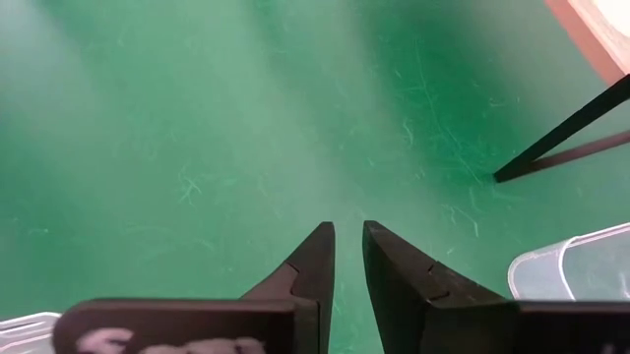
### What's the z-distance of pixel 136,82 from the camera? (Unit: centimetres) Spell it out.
thirty-six centimetres

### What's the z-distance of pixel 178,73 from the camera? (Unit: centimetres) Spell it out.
thirty-six centimetres

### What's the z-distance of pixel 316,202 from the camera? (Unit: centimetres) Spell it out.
thirty-one centimetres

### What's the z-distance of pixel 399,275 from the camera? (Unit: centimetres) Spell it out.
seven centimetres

